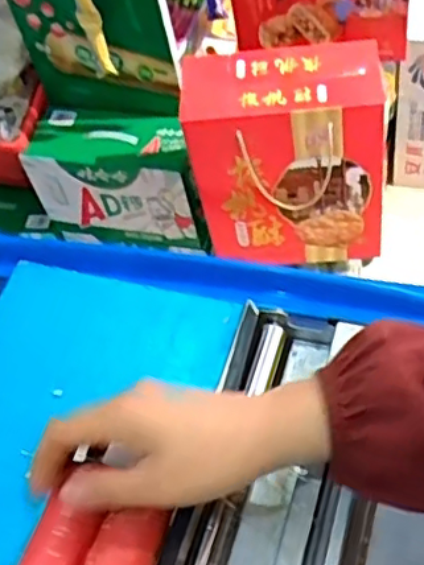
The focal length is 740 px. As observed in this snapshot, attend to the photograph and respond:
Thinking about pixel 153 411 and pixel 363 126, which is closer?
pixel 153 411

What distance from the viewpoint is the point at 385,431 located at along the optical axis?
0.354 m

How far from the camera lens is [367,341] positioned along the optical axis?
37.8 cm

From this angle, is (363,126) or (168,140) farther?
(168,140)

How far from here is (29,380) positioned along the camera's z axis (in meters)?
0.497

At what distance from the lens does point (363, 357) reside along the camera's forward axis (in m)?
0.373

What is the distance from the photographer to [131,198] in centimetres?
151.1

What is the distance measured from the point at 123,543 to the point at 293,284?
14.71 inches

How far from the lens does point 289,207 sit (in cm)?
131.0

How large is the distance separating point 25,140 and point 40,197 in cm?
12.7

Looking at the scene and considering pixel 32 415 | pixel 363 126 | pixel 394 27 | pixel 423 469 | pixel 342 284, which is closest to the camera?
pixel 423 469

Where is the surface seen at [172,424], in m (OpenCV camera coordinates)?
(-0.019, 0.072, 0.371)

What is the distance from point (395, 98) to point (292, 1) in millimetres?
413

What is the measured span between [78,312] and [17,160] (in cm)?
115.2

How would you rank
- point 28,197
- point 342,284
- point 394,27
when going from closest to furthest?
point 342,284
point 394,27
point 28,197

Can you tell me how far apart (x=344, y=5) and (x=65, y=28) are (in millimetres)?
500

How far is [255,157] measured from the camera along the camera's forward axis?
1.231m

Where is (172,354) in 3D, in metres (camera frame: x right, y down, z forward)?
(-0.026, 0.049, 0.501)

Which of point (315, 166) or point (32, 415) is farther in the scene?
point (315, 166)

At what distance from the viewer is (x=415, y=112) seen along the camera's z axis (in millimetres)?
1684

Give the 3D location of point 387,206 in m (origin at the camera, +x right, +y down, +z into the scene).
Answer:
(0.444, -0.190, 1.851)

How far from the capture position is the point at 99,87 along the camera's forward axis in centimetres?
151.0

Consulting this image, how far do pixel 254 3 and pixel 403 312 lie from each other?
850 millimetres
